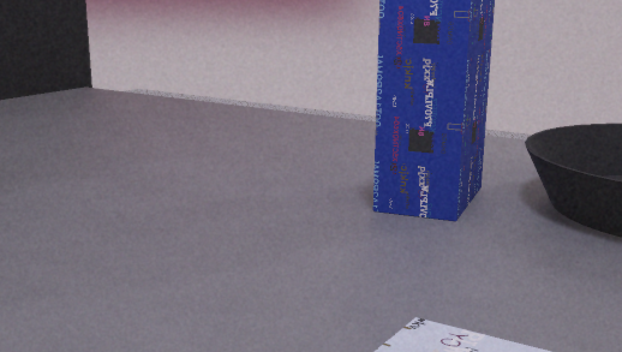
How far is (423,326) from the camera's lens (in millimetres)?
335

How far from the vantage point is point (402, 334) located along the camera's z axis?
0.327 m

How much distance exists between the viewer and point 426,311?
1.381 ft

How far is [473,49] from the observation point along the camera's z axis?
563 mm

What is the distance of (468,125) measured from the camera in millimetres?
578

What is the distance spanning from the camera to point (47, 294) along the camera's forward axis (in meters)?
0.440

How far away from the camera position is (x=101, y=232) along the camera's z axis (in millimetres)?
545

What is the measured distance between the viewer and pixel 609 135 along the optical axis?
70.3 centimetres

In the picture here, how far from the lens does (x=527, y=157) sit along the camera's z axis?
0.773m
